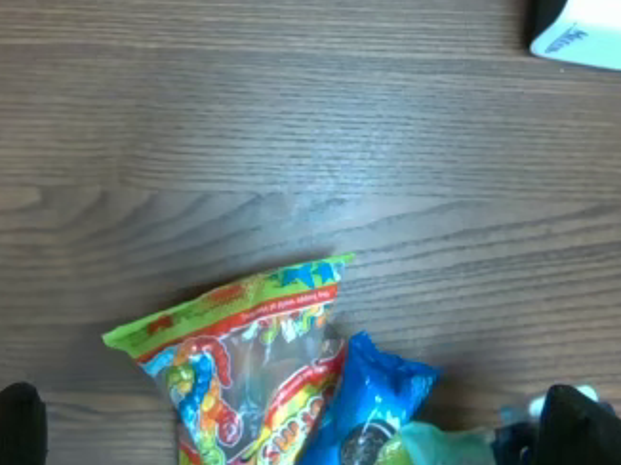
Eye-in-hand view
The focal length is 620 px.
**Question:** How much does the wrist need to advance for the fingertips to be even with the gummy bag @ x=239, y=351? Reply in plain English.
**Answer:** Depth-wise, along the approach, the gummy bag @ x=239, y=351 lies in front of the fingers by 0.190 m.

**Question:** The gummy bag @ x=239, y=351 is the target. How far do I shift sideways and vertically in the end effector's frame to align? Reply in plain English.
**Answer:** In the end effector's frame, pointing the fingers straight at the gummy bag @ x=239, y=351 calls for a shift of 0.023 m left and 0.145 m down.

